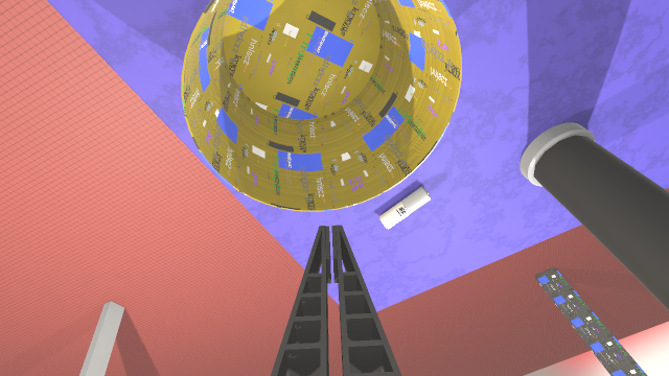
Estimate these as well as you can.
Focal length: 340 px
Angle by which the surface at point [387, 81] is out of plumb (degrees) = 10
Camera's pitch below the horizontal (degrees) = 49
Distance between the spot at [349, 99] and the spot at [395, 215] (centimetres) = 18
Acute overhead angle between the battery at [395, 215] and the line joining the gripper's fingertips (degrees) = 38
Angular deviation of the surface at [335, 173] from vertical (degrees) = 6
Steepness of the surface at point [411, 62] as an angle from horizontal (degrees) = 82
